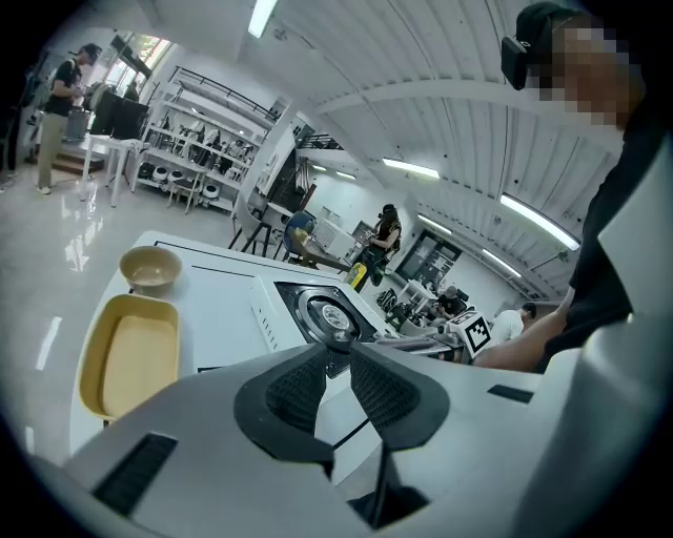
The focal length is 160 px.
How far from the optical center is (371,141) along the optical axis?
3143mm

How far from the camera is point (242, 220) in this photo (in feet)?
4.635

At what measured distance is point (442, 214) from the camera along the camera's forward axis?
444.4 centimetres

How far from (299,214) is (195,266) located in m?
1.846

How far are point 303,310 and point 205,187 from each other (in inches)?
133.21

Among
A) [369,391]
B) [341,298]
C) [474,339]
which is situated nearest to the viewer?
[369,391]

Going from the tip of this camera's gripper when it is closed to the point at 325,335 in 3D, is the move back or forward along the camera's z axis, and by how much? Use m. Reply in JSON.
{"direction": "forward", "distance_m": 0.168}

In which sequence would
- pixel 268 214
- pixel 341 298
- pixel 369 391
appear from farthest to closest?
pixel 268 214 → pixel 341 298 → pixel 369 391

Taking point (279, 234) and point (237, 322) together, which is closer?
point (237, 322)

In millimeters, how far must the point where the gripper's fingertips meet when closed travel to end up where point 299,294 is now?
254

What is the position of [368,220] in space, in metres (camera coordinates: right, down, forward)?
(1.015, -1.536, 5.085)

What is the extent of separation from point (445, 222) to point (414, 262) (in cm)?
167.9

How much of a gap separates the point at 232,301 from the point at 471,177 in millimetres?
3608

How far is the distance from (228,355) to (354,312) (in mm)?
307

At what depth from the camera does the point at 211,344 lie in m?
0.213

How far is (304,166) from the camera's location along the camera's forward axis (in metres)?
6.600

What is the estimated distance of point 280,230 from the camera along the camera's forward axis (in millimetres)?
3541

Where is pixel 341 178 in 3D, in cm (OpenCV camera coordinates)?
(13.2, -346.4, 574.3)

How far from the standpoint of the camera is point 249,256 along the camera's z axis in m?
0.497

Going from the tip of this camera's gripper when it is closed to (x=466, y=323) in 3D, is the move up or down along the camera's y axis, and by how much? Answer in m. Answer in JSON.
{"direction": "down", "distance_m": 0.050}

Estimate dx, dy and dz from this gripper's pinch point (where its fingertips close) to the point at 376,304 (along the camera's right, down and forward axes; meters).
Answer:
(0.833, 0.760, 3.199)

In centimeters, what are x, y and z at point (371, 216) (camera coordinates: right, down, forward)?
(111.6, -163.6, 504.7)

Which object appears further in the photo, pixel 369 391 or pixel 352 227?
pixel 352 227

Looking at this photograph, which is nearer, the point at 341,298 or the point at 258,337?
the point at 258,337

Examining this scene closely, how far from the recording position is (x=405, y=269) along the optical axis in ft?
17.681

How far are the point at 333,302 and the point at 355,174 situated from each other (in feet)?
19.319

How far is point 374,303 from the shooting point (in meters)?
3.309
